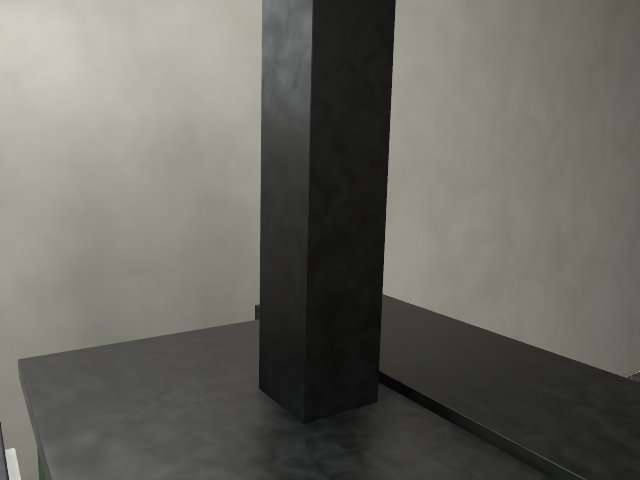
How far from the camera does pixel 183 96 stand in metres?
2.26

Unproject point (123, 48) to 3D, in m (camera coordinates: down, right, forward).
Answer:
(-0.759, -0.778, 2.098)

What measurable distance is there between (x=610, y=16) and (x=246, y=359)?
13.088ft

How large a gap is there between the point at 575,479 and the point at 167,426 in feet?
2.49

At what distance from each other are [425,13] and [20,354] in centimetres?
259.6

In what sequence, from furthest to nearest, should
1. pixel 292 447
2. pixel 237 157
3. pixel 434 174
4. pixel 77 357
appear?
pixel 434 174, pixel 237 157, pixel 77 357, pixel 292 447

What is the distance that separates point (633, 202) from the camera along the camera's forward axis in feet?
14.90

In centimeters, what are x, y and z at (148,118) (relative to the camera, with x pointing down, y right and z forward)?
(-50.2, -70.9, 219.0)

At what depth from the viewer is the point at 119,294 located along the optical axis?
2226mm

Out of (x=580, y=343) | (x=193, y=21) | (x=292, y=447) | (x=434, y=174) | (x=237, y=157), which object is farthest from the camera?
(x=580, y=343)

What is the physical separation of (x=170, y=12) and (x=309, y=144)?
4.977 feet

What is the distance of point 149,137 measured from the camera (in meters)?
2.20

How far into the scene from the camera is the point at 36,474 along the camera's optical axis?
7.031 ft

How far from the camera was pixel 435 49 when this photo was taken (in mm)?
3023

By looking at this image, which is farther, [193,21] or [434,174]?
[434,174]

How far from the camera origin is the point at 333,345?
1.11 metres

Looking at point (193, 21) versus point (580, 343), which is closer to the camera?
point (193, 21)

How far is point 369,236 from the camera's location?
111.9 centimetres

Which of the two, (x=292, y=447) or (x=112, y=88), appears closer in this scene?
(x=292, y=447)

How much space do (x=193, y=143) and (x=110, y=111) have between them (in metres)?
0.36

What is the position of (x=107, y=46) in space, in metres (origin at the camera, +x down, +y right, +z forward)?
(-0.754, -0.828, 2.065)

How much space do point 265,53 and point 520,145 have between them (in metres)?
2.87

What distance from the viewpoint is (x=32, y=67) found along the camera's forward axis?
1.94 m
